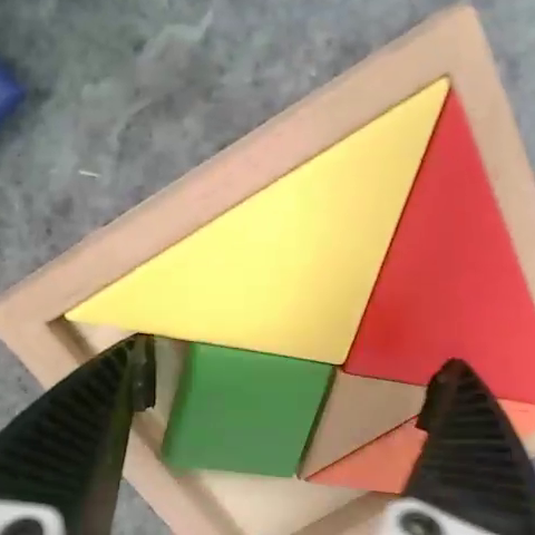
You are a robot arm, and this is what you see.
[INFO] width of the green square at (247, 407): 1.5 inches
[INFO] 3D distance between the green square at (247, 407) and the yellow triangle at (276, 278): 1.4 inches
